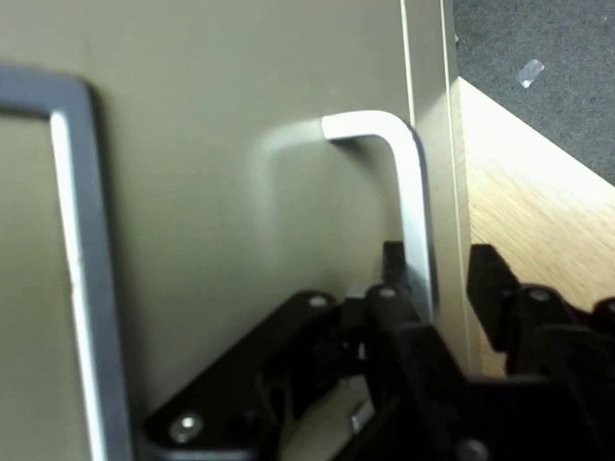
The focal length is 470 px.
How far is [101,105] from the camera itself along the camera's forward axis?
10.2 cm

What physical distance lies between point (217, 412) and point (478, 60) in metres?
1.28

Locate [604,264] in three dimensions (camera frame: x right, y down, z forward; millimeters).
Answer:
(209, 24, 316)

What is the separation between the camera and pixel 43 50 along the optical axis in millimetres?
93

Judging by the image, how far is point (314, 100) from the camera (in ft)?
0.57

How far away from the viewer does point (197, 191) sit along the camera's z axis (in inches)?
4.82

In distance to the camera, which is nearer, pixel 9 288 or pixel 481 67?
pixel 9 288

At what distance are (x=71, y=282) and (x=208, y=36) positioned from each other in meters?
0.07

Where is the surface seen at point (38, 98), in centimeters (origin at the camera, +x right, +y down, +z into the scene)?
(-4.9, -2.4, 9.1)

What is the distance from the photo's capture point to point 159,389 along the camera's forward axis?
0.11 meters

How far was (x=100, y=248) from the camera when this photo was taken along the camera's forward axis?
97mm

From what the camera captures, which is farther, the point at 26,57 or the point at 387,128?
the point at 387,128

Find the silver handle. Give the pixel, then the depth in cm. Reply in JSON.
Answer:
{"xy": [401, 151], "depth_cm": 16.3}

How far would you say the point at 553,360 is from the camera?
3.55 inches

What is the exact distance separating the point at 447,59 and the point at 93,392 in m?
0.32

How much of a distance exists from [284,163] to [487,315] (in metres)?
0.08

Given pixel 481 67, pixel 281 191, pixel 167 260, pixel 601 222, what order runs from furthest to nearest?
pixel 481 67 → pixel 601 222 → pixel 281 191 → pixel 167 260

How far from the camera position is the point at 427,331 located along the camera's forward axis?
0.329ft
